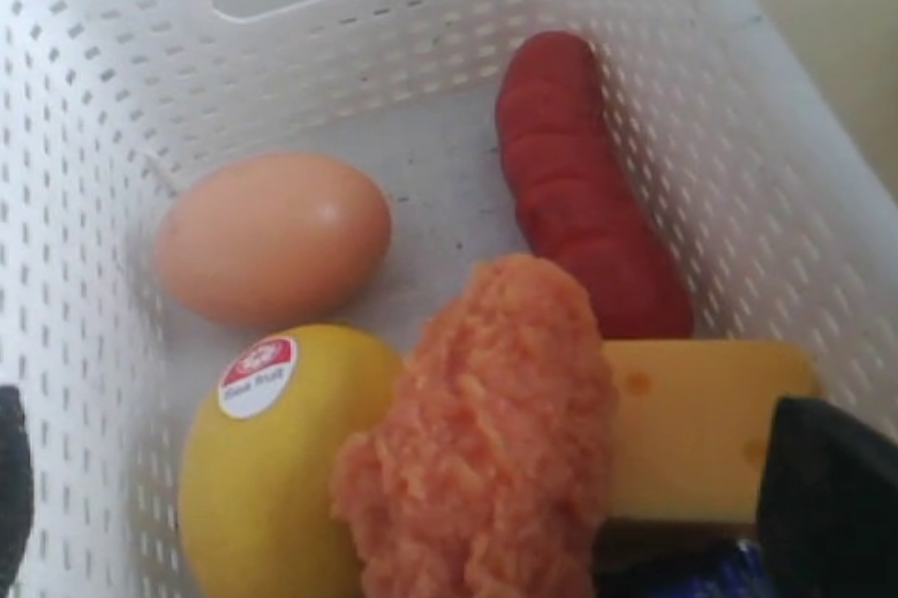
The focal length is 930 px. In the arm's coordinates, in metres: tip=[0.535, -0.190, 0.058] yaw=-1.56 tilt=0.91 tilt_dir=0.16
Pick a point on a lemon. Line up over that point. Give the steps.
Lemon: pixel (274, 498)
Spot straight below the gripper: (433, 492)
Error right in the image ≈ -0.031 m
Error up in the image ≈ 0.005 m
Image right, in the arm's axes = (cos(yaw), sin(yaw)) = (cos(-1.56), sin(-1.56)) = (0.011, -1.000)
Image up, in the arm's axes = (-sin(yaw), cos(yaw)) = (1.000, 0.011)
Move = error right × image right + error up × image up = -0.031 × (0.011, -1.000) + 0.005 × (1.000, 0.011) = (0.005, 0.031) m
Target = tip + move = (0.535, -0.190) + (0.005, 0.031) = (0.540, -0.159) m
Distance to move = √(0.005² + 0.031²) = 0.031 m
Already lined up (within 0.02 m)? 0.031 ≥ 0.02, so no
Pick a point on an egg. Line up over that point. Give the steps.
Egg: pixel (274, 234)
Spot straight below the gripper: (433, 492)
Error right in the image ≈ -0.043 m
Error up in the image ≈ 0.071 m
Image right, in the arm's axes = (cos(yaw), sin(yaw)) = (cos(-1.56), sin(-1.56)) = (0.011, -1.000)
Image up, in the arm's axes = (-sin(yaw), cos(yaw)) = (1.000, 0.011)
Move = error right × image right + error up × image up = -0.043 × (0.011, -1.000) + 0.071 × (1.000, 0.011) = (0.071, 0.044) m
Target = tip + move = (0.535, -0.190) + (0.071, 0.044) = (0.606, -0.146) m
Distance to move = √(0.071² + 0.044²) = 0.084 m
Already lined up (within 0.02 m)? 0.084 ≥ 0.02, so no
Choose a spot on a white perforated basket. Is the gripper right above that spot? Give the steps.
White perforated basket: pixel (65, 180)
Spot straight below the gripper: (433, 492)
Error right in the image ≈ -0.087 m
Error up in the image ≈ 0.079 m
Image right, in the arm's axes = (cos(yaw), sin(yaw)) = (cos(-1.56), sin(-1.56)) = (0.011, -1.000)
Image up, in the arm's axes = (-sin(yaw), cos(yaw)) = (1.000, 0.011)
Move = error right × image right + error up × image up = -0.087 × (0.011, -1.000) + 0.079 × (1.000, 0.011) = (0.078, 0.088) m
Target = tip + move = (0.535, -0.190) + (0.078, 0.088) = (0.613, -0.102) m
Distance to move = √(0.078² + 0.088²) = 0.118 m
Lined up (within 0.02 m)? 0.118 ≥ 0.02, so no
